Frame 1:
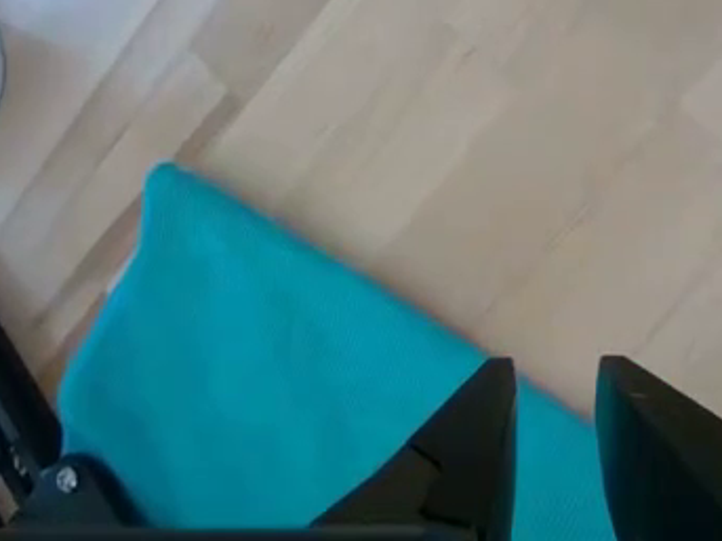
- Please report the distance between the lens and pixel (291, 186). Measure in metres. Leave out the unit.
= 0.287
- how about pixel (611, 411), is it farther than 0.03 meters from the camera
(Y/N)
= Y
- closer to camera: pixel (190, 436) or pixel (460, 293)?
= pixel (460, 293)
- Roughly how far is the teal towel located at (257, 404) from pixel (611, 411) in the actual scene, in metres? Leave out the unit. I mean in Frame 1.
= 0.210
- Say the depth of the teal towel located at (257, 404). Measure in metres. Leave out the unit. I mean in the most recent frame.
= 0.274
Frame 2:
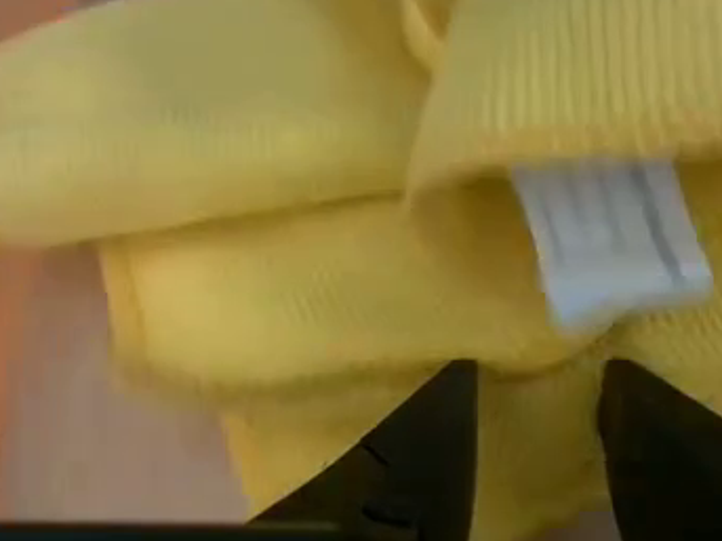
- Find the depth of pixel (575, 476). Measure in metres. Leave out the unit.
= 0.102
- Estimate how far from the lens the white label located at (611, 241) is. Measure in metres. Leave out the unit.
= 0.096
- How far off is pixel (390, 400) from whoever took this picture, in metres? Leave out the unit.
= 0.119
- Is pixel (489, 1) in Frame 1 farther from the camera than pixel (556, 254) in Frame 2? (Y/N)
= Y
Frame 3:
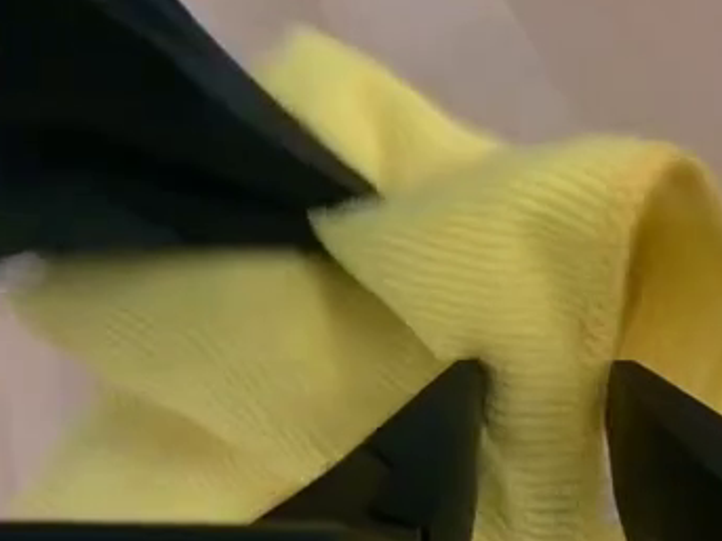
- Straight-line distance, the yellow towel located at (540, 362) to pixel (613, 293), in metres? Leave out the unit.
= 0.016
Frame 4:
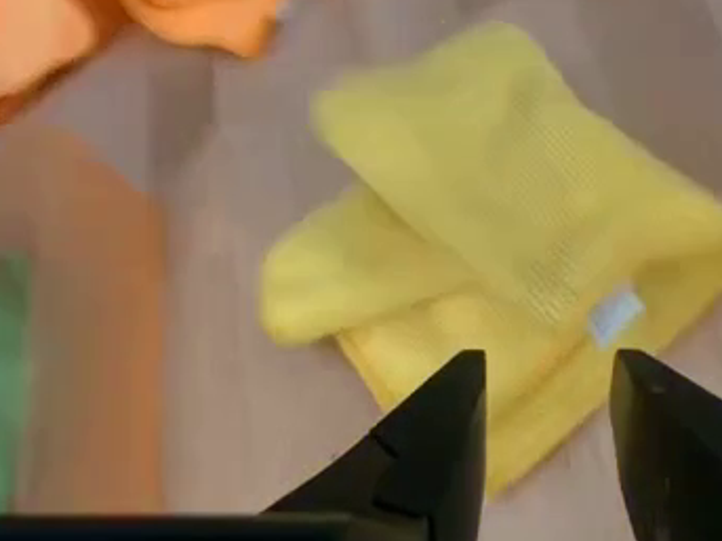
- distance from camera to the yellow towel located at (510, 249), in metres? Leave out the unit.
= 0.210
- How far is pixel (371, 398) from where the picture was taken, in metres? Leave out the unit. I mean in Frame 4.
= 0.270
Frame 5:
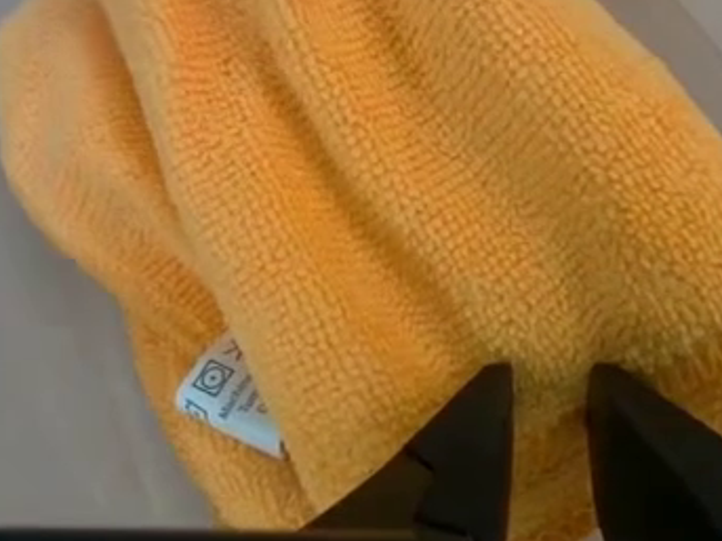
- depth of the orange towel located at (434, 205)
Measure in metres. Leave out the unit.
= 0.108
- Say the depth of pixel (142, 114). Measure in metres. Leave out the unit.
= 0.143
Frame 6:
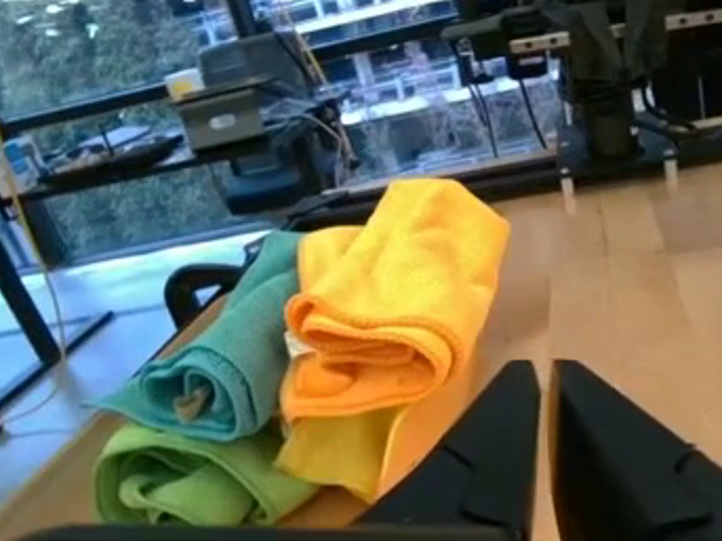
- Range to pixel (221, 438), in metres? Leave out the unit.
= 0.353
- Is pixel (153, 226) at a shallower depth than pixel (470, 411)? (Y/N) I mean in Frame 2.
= N
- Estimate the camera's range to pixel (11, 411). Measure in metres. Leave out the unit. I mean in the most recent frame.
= 2.634
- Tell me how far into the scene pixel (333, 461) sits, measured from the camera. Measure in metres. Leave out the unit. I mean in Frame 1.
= 0.255
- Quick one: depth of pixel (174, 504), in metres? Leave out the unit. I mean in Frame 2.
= 0.130
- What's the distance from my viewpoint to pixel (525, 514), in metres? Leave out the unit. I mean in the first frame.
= 0.215
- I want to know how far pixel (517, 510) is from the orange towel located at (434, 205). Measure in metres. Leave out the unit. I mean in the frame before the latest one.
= 0.050
